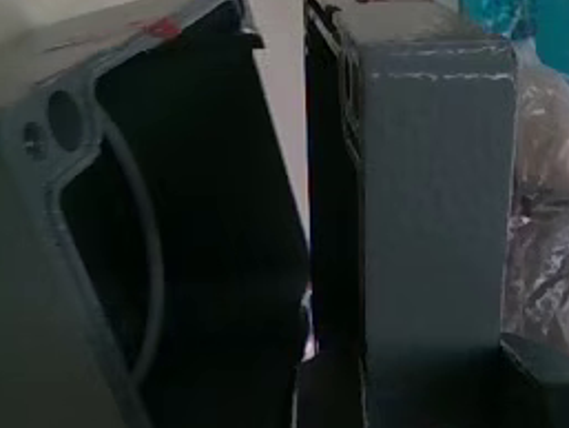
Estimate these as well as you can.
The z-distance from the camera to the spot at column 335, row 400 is 8.3 centimetres.
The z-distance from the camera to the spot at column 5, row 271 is 10.0 centimetres.
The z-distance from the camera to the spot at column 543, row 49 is 61.1 centimetres.
